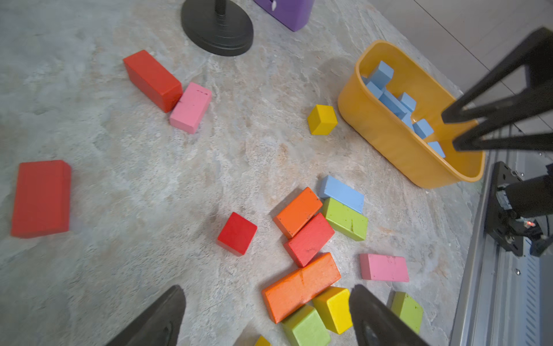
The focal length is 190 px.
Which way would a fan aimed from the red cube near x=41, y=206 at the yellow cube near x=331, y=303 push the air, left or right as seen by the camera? right
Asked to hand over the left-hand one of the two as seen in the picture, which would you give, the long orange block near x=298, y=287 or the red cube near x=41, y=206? the red cube
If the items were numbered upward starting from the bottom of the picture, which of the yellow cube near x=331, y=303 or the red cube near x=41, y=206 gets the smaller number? the yellow cube
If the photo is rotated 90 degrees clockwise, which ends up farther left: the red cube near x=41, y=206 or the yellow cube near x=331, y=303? the yellow cube
